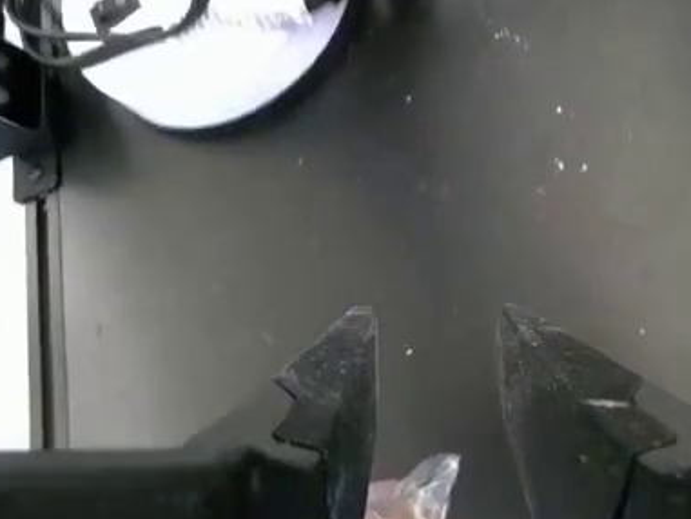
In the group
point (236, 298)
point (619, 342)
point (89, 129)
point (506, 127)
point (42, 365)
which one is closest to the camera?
point (619, 342)

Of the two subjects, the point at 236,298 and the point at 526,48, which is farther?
the point at 236,298

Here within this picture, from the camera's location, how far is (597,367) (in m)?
0.076

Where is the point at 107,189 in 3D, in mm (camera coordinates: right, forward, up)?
(-101, 257, 30)

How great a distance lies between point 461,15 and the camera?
213 millimetres

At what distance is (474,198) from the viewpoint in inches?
7.72

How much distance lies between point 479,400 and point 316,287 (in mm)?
68

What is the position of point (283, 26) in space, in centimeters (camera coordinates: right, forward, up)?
(-2.1, 20.5, 8.2)

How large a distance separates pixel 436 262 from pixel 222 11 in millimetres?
115

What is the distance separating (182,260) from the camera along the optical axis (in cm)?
23.5

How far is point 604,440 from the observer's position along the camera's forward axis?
0.065m

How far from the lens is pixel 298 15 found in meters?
0.201

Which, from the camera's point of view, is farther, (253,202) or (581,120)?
(253,202)

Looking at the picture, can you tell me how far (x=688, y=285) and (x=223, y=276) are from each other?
0.518 ft

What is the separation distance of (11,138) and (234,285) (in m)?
0.122

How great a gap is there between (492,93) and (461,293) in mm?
72

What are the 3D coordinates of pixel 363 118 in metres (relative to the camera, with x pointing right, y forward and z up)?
(0.007, 0.219, 0.053)

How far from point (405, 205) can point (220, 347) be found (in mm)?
85

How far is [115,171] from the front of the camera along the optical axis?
10.16 inches

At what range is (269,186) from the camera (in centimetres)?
22.8

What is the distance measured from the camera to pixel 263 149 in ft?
0.762

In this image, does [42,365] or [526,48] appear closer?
[526,48]

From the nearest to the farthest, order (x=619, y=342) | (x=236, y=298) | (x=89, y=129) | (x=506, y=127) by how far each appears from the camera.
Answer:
(x=619, y=342) < (x=506, y=127) < (x=236, y=298) < (x=89, y=129)
